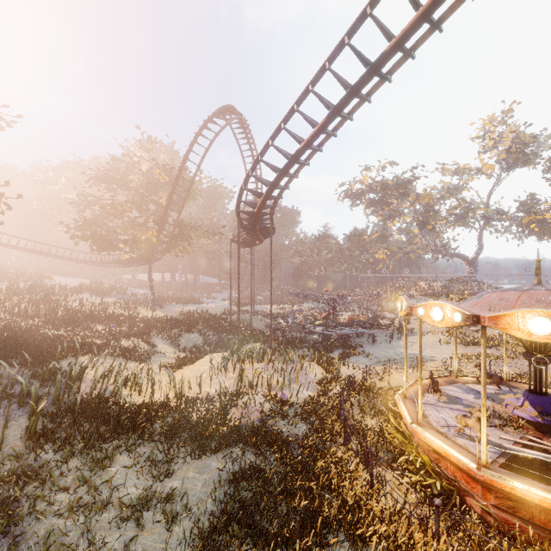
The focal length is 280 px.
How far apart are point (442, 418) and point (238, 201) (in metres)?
13.5

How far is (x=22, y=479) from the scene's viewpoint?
226 inches

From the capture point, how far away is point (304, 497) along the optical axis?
7055 millimetres

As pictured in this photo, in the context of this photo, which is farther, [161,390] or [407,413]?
[161,390]

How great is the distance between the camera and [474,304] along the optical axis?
852cm

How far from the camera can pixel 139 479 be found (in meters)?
6.86

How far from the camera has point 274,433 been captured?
352 inches

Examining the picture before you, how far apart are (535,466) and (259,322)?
85.9 ft

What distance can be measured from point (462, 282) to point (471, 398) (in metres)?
49.0

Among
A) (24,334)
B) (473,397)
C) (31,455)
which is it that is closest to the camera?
(31,455)

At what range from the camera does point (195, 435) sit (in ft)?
29.6

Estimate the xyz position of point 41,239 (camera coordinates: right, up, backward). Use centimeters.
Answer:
(-6538, 999, -7706)

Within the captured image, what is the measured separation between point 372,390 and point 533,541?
7772 mm

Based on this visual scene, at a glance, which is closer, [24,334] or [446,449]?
[446,449]

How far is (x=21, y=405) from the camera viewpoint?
9.08 m

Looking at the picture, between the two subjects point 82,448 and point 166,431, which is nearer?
point 82,448

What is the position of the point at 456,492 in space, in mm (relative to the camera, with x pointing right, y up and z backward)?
(4803, -5738, -7301)

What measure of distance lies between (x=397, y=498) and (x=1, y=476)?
9.41m

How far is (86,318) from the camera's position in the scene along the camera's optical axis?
23.8m

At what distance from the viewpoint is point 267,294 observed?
67750mm

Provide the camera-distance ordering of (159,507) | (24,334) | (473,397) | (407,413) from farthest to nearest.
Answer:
(24,334) > (473,397) > (407,413) > (159,507)

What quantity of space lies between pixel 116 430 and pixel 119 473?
5.85 ft

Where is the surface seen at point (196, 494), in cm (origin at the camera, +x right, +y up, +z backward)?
(-191, -531, -668)
